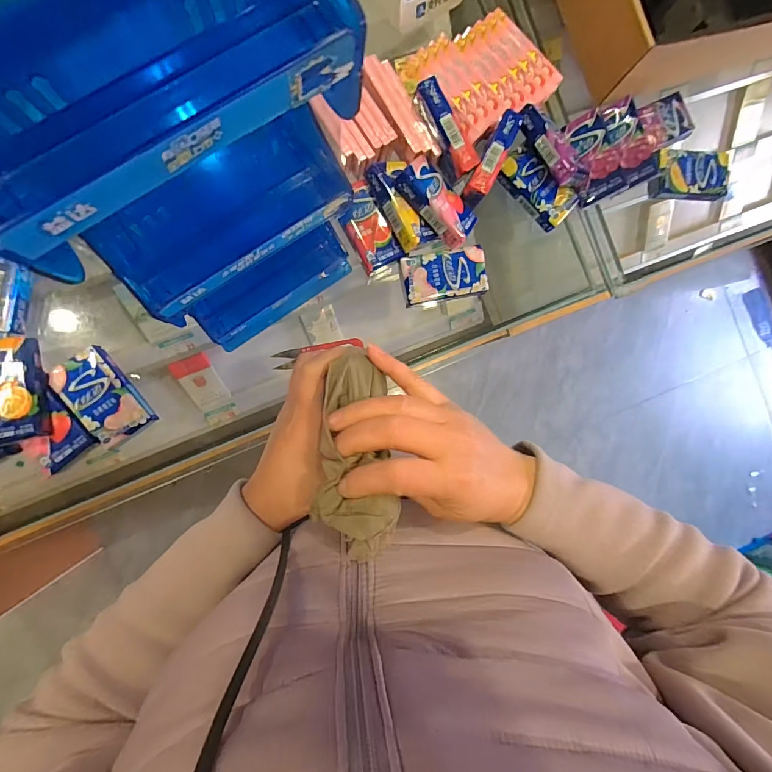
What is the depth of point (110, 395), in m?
0.373
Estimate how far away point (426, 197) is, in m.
0.399
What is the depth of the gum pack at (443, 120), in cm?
40.0
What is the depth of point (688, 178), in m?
0.454
